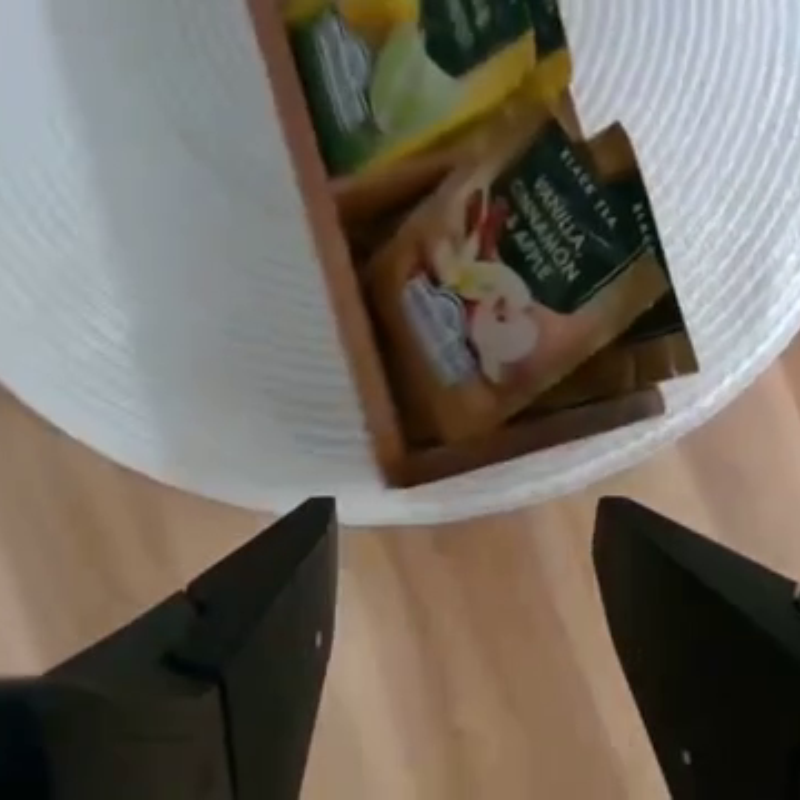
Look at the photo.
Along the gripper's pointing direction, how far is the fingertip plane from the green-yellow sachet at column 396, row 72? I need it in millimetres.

124 mm

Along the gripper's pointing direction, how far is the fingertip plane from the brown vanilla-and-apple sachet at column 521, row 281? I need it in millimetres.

85 mm

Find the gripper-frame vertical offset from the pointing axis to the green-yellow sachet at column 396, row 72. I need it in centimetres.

Up 7.2 cm

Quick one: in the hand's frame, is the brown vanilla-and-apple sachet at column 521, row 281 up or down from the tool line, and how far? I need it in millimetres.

Up 20 mm

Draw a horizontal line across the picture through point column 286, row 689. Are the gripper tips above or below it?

Above

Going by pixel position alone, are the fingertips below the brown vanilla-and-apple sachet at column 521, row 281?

Yes

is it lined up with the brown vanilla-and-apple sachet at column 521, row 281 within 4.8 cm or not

Yes

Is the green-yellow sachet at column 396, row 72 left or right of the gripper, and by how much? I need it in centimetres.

Left 1.5 cm

